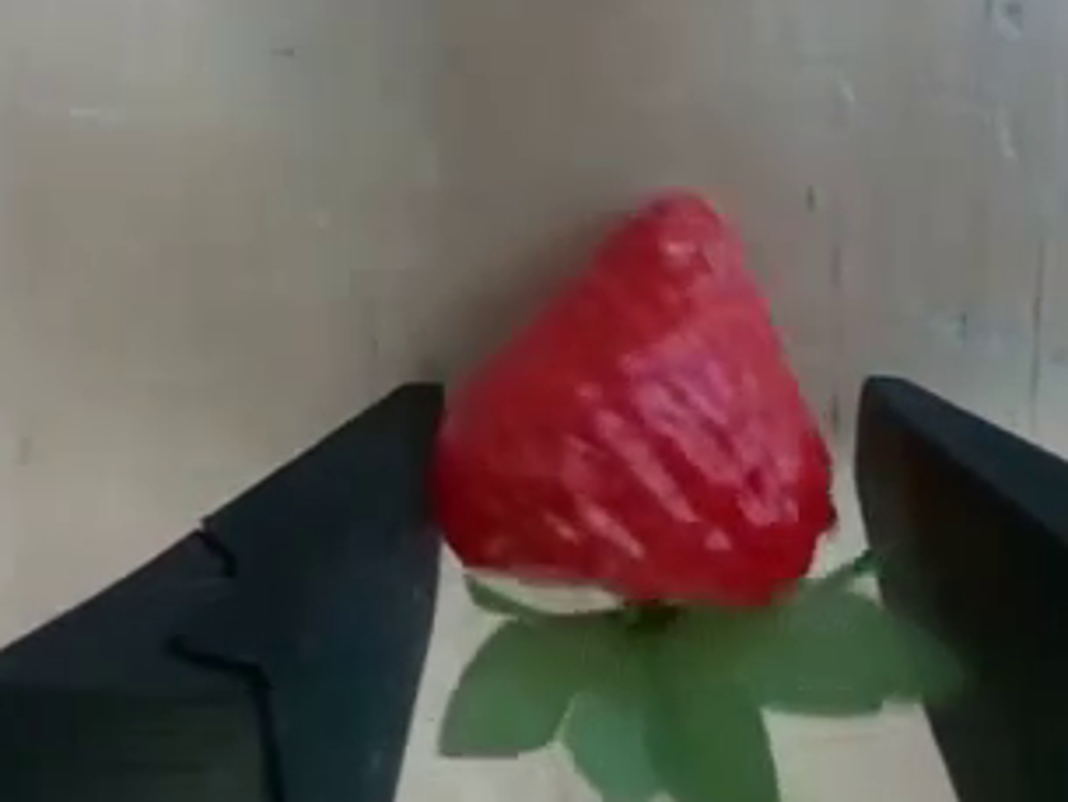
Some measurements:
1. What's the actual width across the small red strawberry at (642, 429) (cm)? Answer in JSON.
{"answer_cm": 3.0}
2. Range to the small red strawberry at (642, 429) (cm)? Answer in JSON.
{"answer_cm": 8.3}
